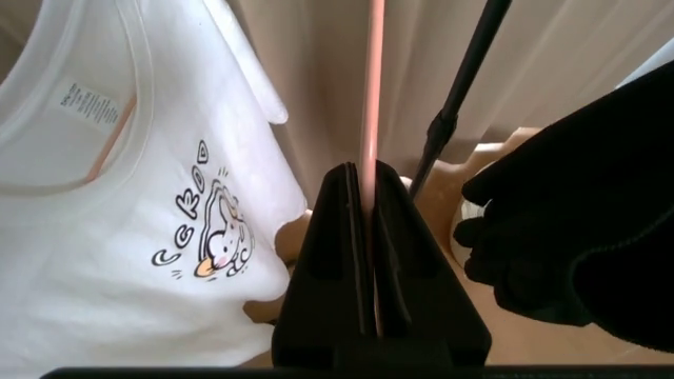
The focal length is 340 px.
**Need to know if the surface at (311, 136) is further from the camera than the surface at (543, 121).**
No

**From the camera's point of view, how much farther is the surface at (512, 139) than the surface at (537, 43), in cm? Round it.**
51

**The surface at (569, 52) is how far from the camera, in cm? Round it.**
87

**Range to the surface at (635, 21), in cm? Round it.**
85

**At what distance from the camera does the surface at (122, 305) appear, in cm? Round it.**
33

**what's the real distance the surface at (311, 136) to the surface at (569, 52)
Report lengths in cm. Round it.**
69

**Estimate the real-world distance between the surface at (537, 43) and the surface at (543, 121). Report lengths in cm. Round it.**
57

